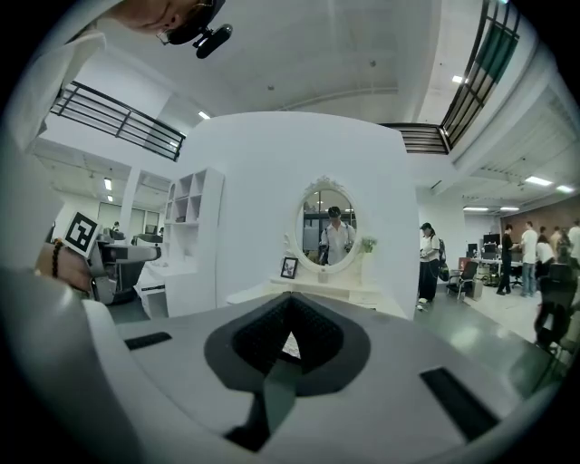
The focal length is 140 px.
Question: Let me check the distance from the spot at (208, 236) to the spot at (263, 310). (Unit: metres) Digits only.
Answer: 1.62

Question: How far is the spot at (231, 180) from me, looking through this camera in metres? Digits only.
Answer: 1.56

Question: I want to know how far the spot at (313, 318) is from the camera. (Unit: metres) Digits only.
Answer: 0.08

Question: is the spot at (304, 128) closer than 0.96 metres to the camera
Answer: no

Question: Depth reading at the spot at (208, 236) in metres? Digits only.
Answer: 1.41

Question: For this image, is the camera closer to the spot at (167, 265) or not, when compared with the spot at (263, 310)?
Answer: no

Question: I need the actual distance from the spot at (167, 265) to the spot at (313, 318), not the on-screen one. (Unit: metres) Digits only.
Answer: 1.87

